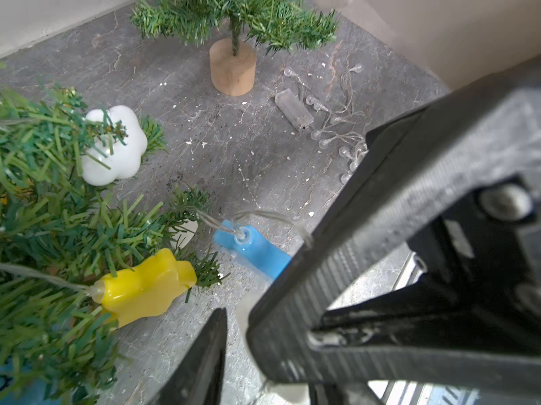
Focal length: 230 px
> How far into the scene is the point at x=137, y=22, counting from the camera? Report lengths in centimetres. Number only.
24.1
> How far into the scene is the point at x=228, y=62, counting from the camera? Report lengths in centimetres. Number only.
37.1
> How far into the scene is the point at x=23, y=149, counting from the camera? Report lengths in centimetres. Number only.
10.7
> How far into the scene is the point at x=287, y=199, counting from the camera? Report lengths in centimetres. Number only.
35.7
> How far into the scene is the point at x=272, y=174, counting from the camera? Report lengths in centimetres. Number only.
36.8
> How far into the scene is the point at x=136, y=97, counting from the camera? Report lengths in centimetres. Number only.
37.9
